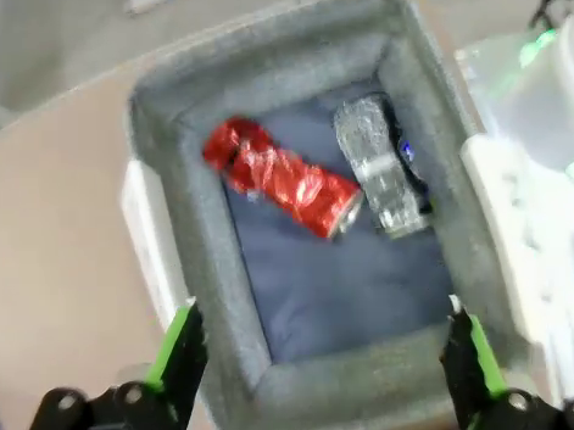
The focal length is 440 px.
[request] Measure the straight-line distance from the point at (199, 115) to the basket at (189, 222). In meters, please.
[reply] Straight line: 0.093 meters.
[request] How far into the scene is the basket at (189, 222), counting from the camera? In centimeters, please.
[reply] I'd estimate 36.1 centimeters.
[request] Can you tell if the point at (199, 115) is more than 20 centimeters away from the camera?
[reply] Yes.
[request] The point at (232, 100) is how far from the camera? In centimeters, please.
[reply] Approximately 36.5 centimeters.
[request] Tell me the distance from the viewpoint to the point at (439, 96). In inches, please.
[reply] Roughly 12.3 inches.
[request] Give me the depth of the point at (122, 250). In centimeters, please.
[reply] Roughly 40.6 centimeters.
